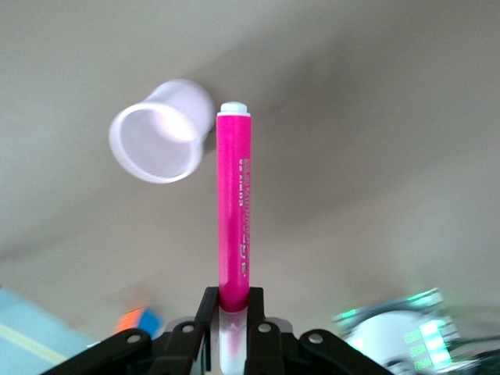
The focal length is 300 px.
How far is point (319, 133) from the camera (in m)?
0.395
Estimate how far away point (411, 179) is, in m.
0.426
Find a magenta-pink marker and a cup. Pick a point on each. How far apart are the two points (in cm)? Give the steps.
Magenta-pink marker: at (234, 210), depth ≈ 13.2 cm
Cup: at (159, 141), depth ≈ 37.6 cm
Difference in the image plane ≈ 12.8 cm
Depth difference = 37.6 − 13.2 = 24.4 cm
Distance = √(difference in the image plane² + depth difference²) = √(12.8² + 24.4²) = 27.6 cm
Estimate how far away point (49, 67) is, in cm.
36.4
